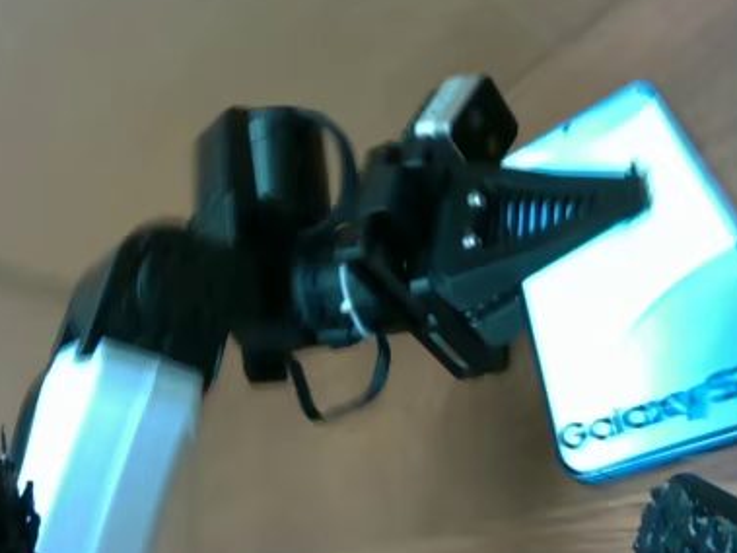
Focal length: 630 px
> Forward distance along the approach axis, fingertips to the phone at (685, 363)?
7.9 cm
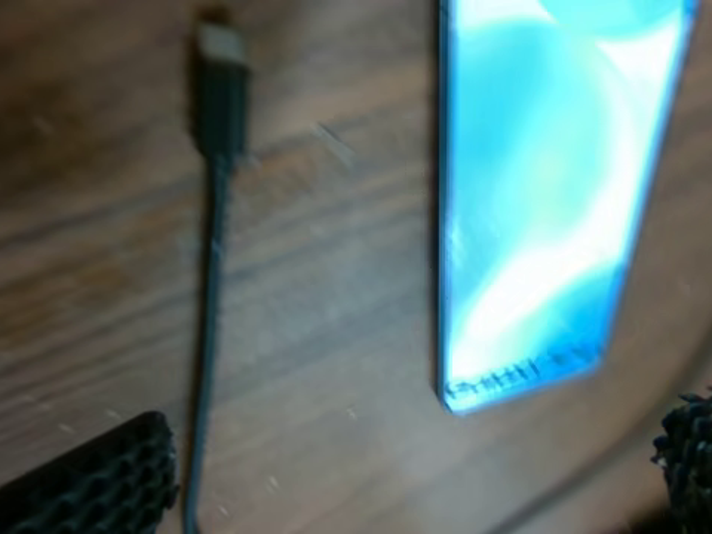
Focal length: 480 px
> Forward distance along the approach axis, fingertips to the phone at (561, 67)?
7.1 cm
